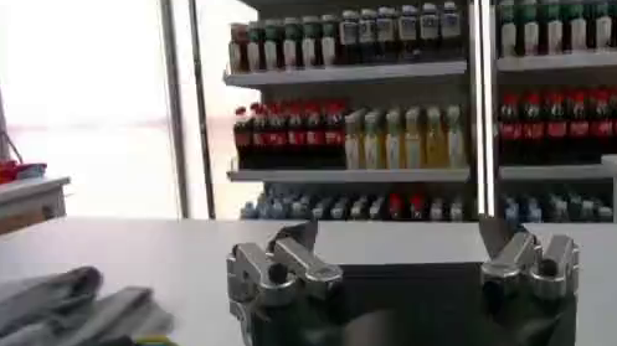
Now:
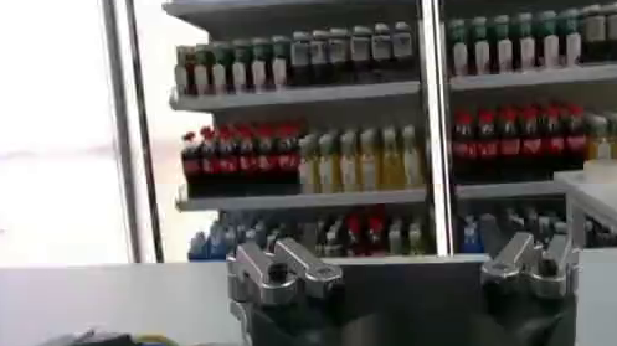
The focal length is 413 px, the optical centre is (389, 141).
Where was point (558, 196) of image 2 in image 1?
[604, 180]
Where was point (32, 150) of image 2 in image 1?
[94, 122]
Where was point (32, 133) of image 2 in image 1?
[94, 106]
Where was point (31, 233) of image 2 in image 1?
[92, 199]
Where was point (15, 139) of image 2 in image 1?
[79, 111]
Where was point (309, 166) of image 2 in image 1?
[355, 143]
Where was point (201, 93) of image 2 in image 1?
[253, 70]
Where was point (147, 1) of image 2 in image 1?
out of view
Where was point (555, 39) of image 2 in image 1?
[608, 20]
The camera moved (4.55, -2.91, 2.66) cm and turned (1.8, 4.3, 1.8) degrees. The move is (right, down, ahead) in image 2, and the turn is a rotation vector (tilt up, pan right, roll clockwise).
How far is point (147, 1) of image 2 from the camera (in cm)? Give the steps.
Same point in image 1: out of view, so can't triangulate
Depth by eye ≈ 202.6 cm
